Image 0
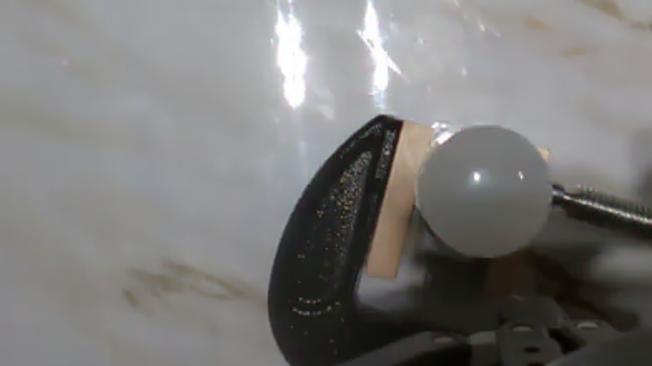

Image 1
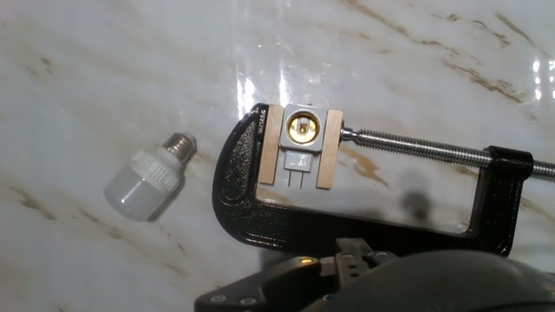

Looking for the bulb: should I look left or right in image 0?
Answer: right
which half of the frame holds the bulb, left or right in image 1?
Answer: left
